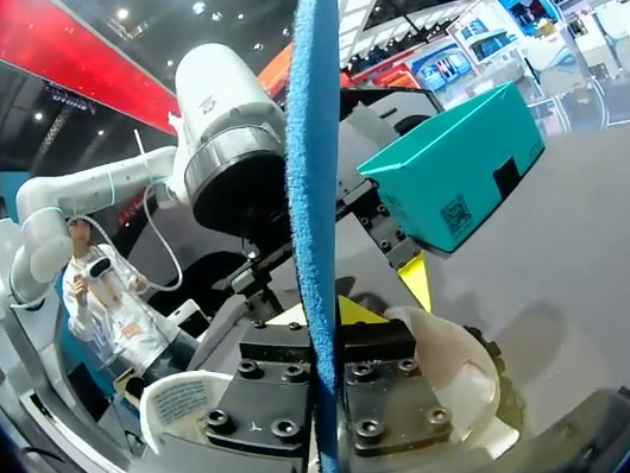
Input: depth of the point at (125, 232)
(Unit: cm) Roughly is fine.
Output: 249 cm
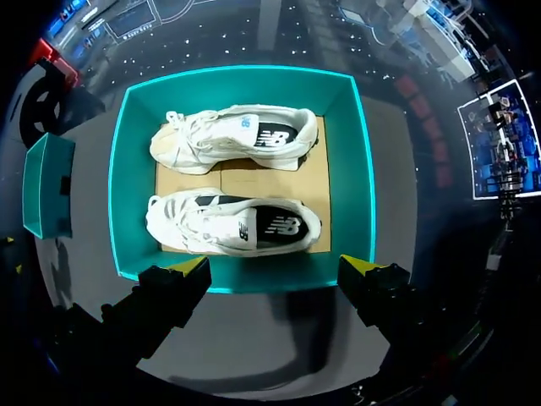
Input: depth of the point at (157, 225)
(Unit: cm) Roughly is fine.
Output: 25 cm
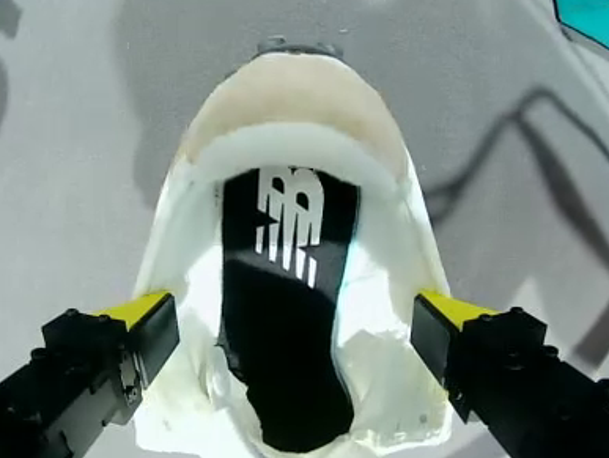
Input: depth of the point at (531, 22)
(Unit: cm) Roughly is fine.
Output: 16 cm
